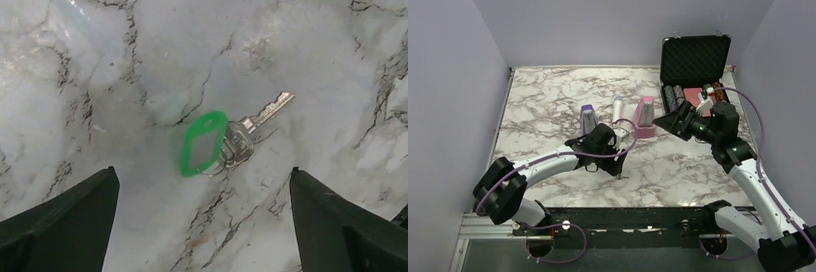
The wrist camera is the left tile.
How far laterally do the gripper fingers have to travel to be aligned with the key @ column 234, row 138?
Right: 15 millimeters.
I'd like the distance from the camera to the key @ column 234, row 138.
~203 millimeters.
